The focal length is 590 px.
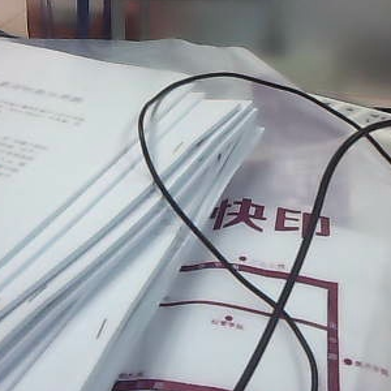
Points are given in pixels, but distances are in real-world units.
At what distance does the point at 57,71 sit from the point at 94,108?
74 mm

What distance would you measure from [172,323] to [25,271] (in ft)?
0.262

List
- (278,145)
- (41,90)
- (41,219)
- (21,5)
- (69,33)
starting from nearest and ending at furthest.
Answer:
1. (41,219)
2. (41,90)
3. (278,145)
4. (69,33)
5. (21,5)

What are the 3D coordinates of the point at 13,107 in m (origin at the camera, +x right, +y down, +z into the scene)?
(-0.113, -0.054, 0.372)

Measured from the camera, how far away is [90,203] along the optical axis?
0.929 feet

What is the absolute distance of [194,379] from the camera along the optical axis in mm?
253

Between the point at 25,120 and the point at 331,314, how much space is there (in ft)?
0.684

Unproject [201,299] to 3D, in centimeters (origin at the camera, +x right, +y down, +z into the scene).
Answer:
(0.3, 5.3, 29.9)

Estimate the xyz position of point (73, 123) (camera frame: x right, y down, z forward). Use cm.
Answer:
(-7.3, -4.3, 35.6)

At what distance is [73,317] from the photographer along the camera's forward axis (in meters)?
0.234

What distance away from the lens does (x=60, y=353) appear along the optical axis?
0.217 m

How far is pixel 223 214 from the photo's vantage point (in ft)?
1.200

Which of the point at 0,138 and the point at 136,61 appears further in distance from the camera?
the point at 136,61

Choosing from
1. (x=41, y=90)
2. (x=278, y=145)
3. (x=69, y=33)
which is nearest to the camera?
(x=41, y=90)

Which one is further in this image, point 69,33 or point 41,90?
point 69,33

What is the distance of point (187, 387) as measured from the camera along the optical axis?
0.250 metres

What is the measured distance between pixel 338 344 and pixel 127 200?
0.123 metres

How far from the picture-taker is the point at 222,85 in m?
0.434

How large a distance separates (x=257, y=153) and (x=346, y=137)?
6.5 centimetres

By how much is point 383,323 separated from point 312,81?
0.414 metres

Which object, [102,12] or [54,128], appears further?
[102,12]

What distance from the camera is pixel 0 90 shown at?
0.394 meters

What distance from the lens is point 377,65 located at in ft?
2.129
